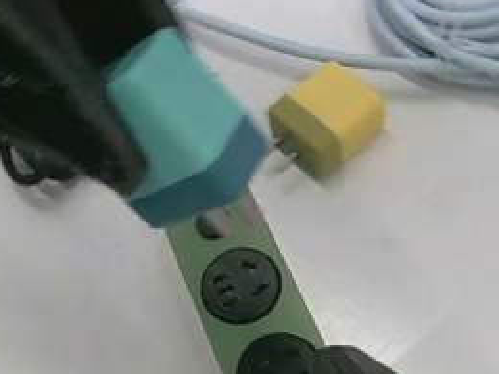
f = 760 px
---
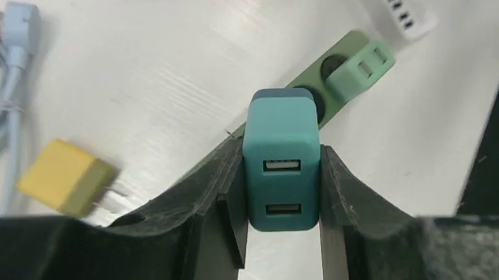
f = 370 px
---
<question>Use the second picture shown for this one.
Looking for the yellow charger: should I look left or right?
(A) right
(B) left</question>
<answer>(B) left</answer>
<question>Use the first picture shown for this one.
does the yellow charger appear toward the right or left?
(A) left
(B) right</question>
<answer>(B) right</answer>
